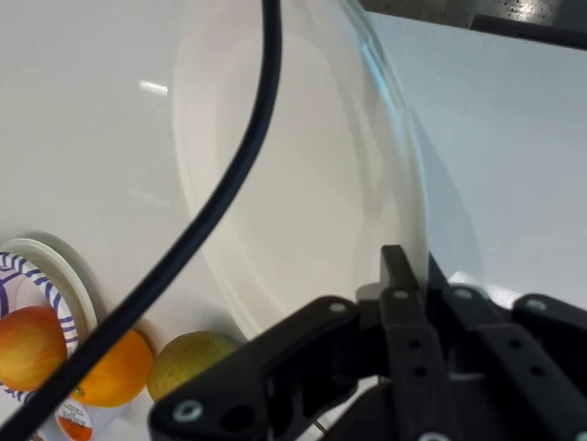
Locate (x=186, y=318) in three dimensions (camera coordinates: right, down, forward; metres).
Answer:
(-0.088, 0.082, 0.381)

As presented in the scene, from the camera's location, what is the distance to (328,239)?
293 millimetres

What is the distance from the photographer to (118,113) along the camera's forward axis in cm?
37.1

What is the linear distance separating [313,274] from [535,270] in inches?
5.40

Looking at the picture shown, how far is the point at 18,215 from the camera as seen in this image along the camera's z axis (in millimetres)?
462

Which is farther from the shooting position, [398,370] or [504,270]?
[504,270]

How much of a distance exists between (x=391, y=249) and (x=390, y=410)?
0.281 feet

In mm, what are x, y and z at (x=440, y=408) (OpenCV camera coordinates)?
(25, 32, 75)

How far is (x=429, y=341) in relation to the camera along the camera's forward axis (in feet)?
0.316

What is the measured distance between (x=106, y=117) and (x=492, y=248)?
0.311m

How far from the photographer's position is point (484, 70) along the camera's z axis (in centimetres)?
23.6

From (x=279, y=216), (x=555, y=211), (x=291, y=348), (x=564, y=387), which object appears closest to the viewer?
(x=564, y=387)

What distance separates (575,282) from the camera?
9.22 inches

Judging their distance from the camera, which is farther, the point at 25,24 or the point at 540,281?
the point at 25,24

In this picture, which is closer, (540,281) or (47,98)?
(540,281)

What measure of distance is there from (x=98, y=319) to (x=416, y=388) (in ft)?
1.359

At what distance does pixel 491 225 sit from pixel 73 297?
0.360m

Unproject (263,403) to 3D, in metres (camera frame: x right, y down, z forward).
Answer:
(-0.006, 0.036, 0.089)

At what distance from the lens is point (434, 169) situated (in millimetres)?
258

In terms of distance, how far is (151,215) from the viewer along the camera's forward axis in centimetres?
37.6

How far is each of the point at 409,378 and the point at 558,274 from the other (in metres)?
0.196

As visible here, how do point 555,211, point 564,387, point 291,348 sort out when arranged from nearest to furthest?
point 564,387
point 291,348
point 555,211

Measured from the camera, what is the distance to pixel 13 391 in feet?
1.436
